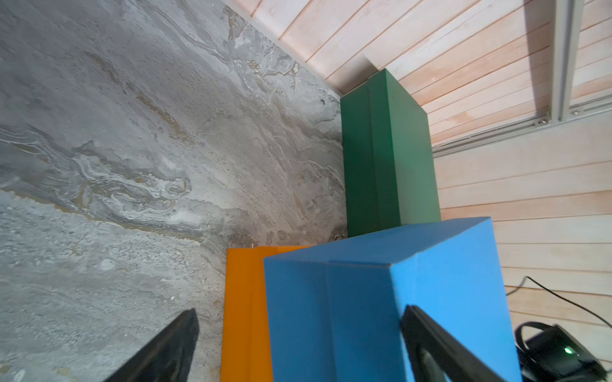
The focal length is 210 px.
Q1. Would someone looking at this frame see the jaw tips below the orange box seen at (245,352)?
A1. No.

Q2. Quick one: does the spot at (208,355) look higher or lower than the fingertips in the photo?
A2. Lower.

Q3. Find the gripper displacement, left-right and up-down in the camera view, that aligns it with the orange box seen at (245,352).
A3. 0.057m left and 0.146m down.

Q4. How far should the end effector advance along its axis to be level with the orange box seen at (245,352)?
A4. 0.066m.

